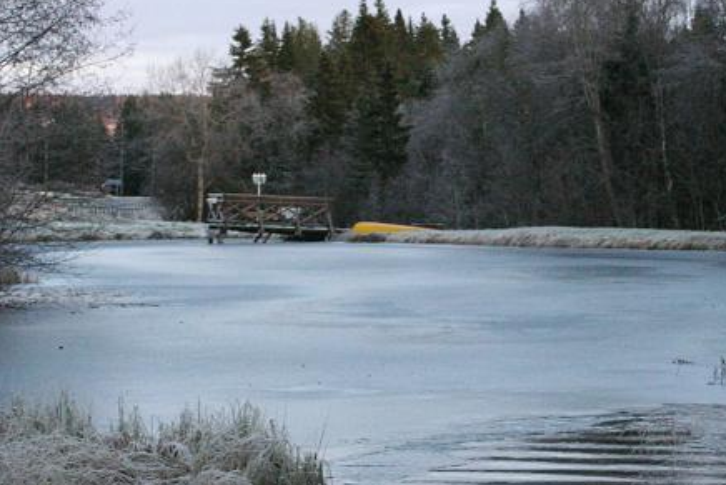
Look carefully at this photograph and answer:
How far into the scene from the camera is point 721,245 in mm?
38067

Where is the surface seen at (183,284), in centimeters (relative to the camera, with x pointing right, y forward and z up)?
(-334, 2658, -78)

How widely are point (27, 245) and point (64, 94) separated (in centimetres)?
432

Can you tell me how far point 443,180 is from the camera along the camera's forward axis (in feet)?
187

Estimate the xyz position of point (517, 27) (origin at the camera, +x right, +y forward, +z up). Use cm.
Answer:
(599, 5496, 832)

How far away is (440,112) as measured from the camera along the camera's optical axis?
189 ft

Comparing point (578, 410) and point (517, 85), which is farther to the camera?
point (517, 85)

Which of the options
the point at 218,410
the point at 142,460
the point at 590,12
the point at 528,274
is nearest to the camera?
the point at 142,460

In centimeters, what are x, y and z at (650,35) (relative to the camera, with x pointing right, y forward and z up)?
(973, 4774, 698)

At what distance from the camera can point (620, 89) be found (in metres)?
47.1

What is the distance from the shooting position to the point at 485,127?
54407 millimetres

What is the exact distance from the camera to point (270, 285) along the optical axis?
2562 cm

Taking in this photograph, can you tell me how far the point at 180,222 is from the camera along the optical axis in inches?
2544

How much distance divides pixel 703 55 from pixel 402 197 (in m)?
20.4

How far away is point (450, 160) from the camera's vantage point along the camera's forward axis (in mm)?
55892

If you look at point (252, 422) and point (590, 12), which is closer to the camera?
point (252, 422)

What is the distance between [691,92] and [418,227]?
47.7 ft

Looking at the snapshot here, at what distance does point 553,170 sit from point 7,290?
29.9 m

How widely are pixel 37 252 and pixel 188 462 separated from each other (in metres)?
16.9

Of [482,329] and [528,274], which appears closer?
[482,329]

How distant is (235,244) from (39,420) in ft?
129

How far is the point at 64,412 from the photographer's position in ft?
29.9

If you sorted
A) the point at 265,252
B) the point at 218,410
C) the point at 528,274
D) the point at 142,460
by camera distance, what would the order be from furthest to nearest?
the point at 265,252
the point at 528,274
the point at 218,410
the point at 142,460
